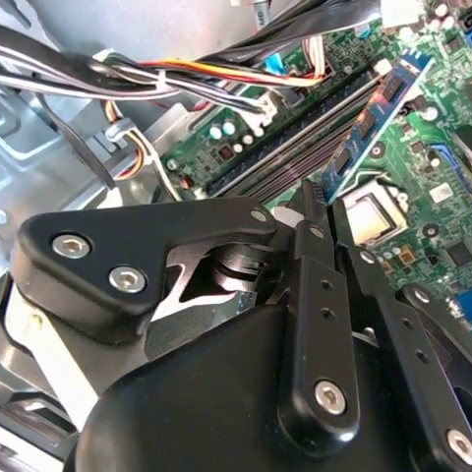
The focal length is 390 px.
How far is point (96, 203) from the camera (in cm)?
20.6
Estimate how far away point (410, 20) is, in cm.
14.6
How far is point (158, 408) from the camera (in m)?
0.058
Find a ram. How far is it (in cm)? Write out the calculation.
Pixel: (380, 103)
Endpoints: (325, 188), (421, 53)
Size in pixels = √((421 − 325)² + (188 − 53)²) = 166 px
Actual size ≈ 6.4 cm
Depth = focal length × actual size ÷ size in pixels = 390 × 6.4 ÷ 166 = 15.0 cm
